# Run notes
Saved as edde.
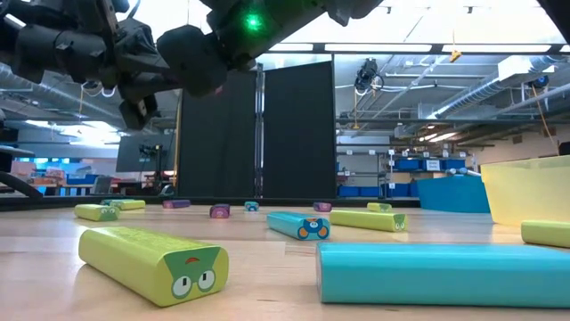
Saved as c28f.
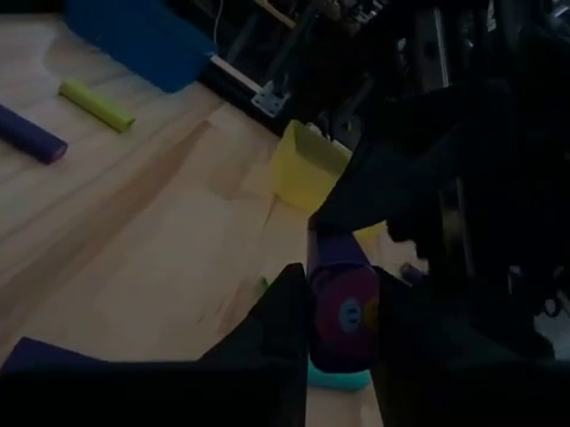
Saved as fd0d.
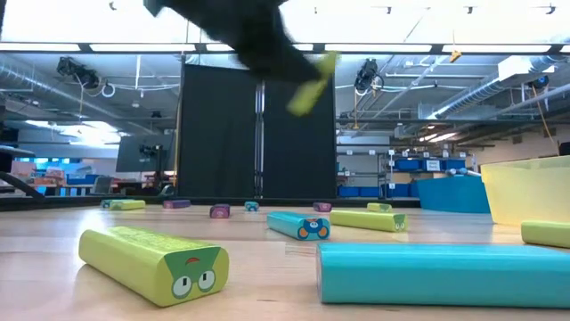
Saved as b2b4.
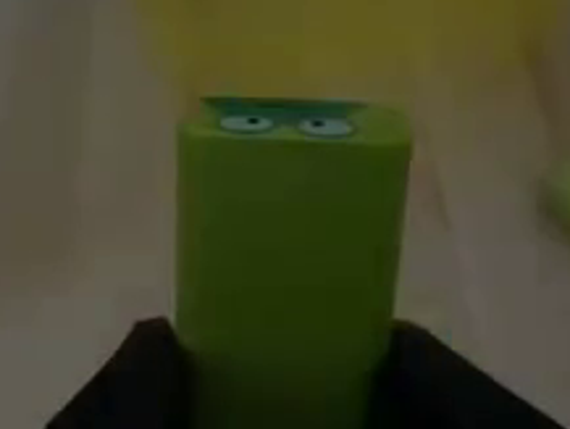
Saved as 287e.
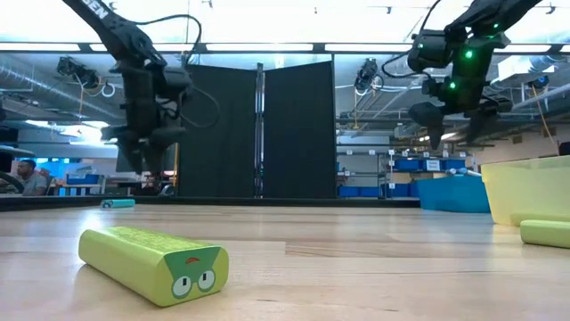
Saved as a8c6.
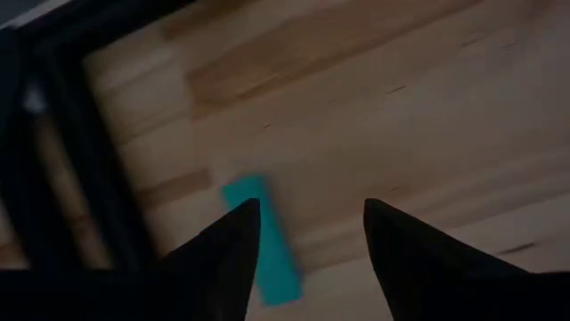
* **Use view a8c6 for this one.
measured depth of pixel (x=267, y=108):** 16.5 cm
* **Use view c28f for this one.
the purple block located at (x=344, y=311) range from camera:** 8.3 cm
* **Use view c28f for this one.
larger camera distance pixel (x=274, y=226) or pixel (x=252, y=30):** pixel (x=252, y=30)
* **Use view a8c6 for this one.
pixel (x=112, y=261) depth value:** 17.3 cm
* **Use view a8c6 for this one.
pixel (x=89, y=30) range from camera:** 15.9 cm
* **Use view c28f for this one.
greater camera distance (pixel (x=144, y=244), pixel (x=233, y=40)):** pixel (x=233, y=40)
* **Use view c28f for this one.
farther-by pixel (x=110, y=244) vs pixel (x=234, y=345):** 24.9 cm
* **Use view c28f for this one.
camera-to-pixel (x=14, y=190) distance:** 29.7 cm
